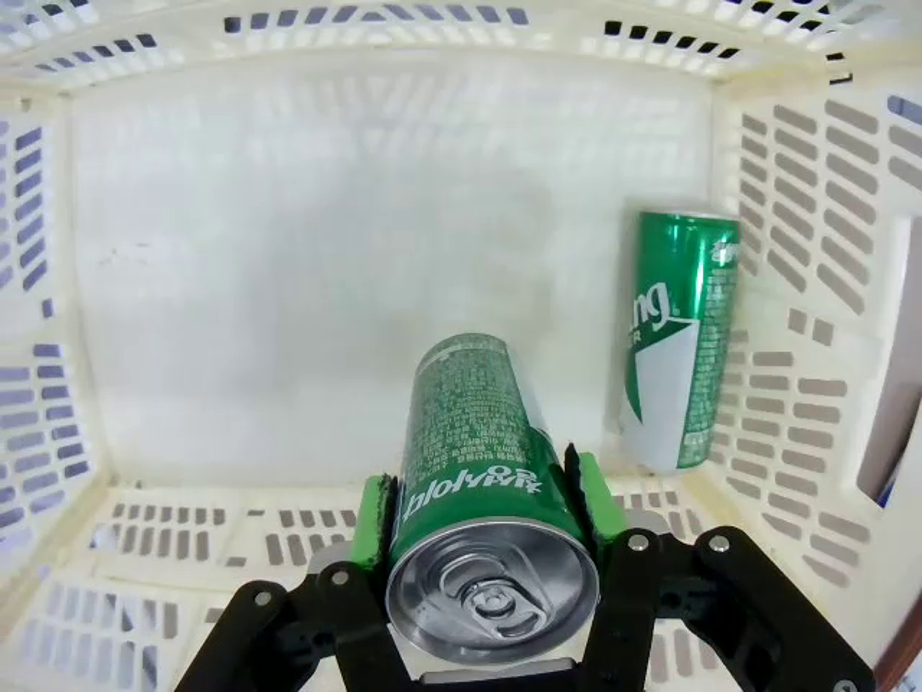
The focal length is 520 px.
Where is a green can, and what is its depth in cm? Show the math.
Position in the image: (476, 433)
Endpoints: (400, 492), (573, 507)
Span in the image = sqrt((573 - 400)**2 + (507 - 492)**2) = 174 px
Actual span ~ 4.5 cm
Depth = focal length * actual span / span in the image = 520 * 4.5 / 174 = 13.4 cm
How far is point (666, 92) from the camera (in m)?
0.238
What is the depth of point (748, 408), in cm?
23.4
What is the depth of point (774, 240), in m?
0.210
